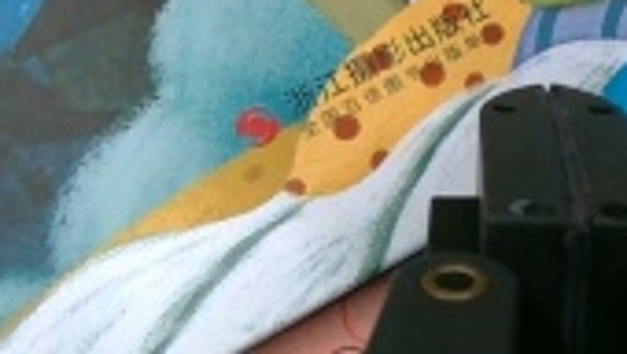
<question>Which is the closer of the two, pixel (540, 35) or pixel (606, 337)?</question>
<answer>pixel (606, 337)</answer>
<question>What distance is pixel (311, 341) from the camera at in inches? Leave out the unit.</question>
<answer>4</answer>
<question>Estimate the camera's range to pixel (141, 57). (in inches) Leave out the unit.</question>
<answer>4</answer>
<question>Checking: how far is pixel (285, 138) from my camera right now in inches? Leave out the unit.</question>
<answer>4</answer>
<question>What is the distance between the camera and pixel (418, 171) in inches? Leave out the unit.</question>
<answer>4</answer>
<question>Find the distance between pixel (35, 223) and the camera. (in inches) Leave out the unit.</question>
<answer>4</answer>
